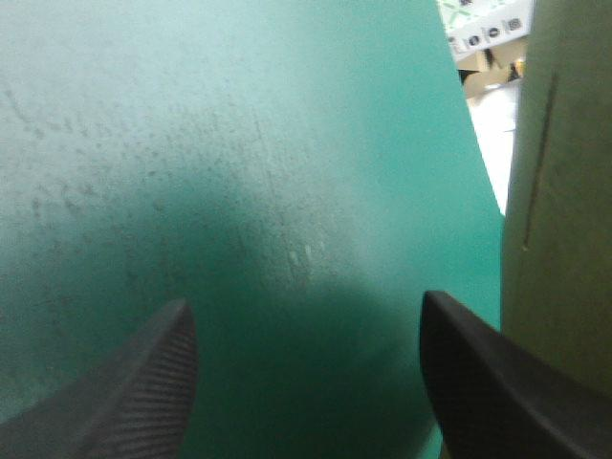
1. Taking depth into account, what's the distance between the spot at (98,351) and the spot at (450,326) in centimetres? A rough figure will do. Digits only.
8
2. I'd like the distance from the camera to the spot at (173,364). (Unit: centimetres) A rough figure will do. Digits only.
10
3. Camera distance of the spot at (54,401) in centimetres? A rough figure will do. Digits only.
8
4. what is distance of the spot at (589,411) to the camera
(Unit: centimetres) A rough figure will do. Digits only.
7
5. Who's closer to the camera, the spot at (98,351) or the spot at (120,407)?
spot at (120,407)
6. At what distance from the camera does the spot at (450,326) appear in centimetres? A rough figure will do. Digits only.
10
